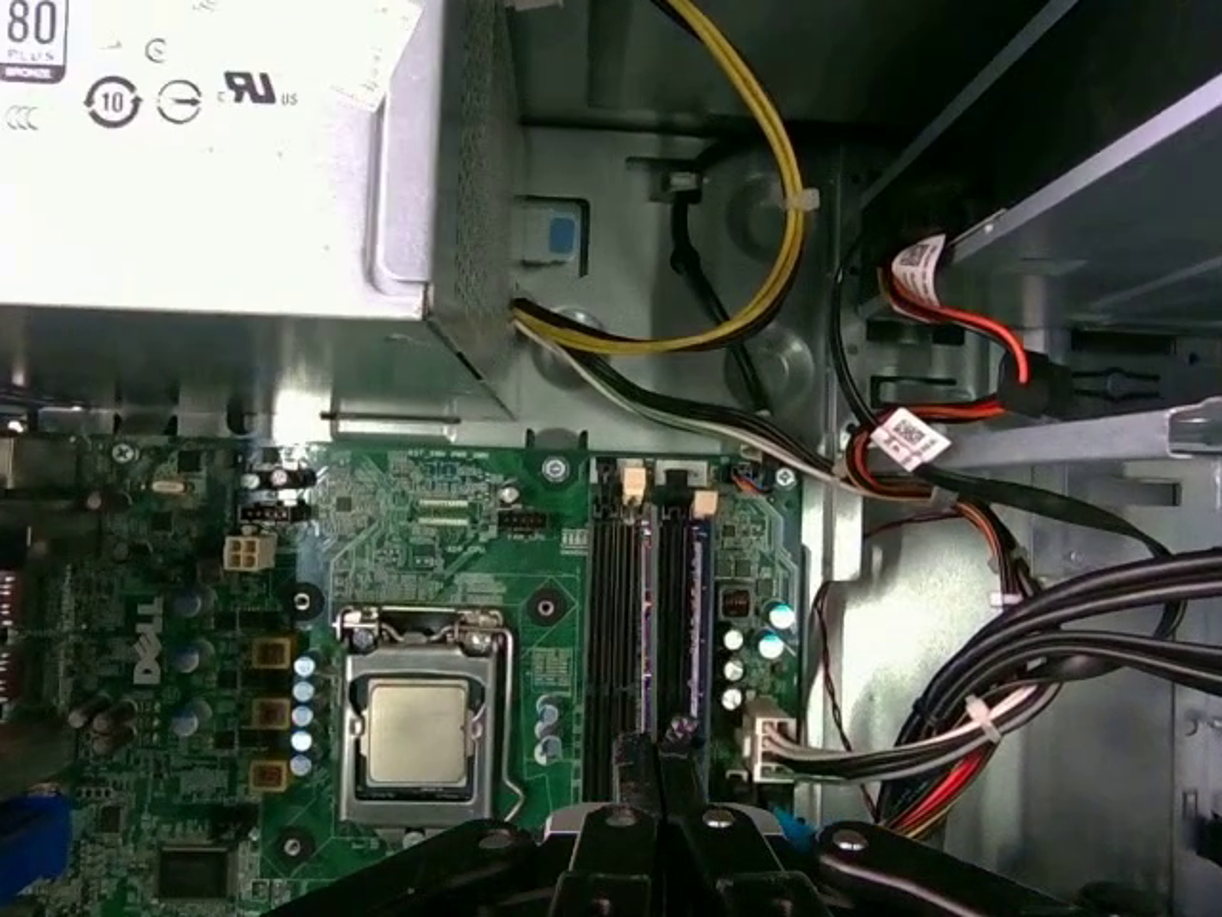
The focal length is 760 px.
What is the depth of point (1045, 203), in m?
0.149
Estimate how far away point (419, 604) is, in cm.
23.3
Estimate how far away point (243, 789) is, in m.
0.230
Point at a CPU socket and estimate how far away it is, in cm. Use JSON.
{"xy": [422, 711], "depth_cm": 22.7}
